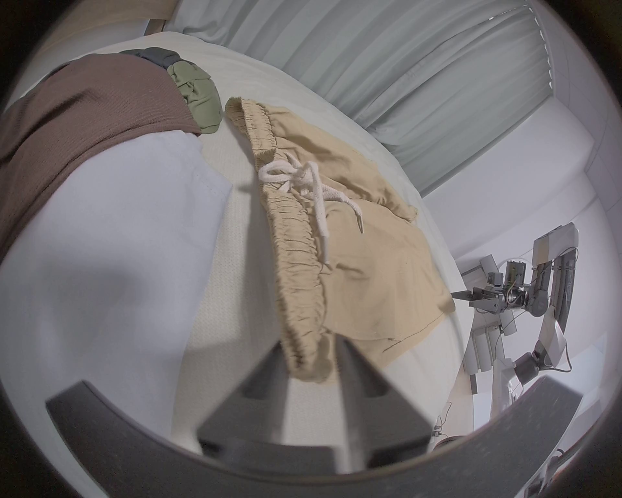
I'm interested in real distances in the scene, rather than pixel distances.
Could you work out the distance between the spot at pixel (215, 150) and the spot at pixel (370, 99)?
The distance is about 1.327 m.
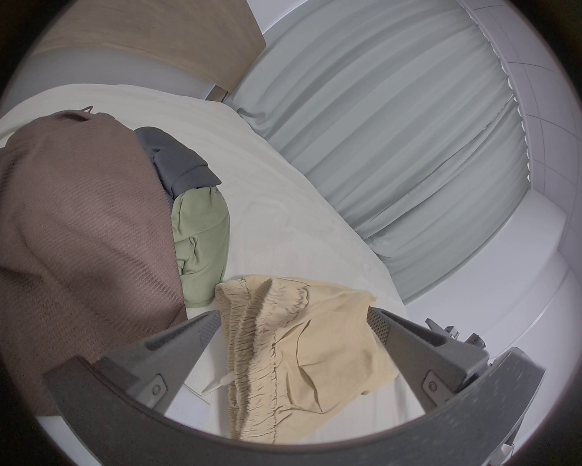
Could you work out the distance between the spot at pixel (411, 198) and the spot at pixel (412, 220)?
The distance is about 0.212 m.
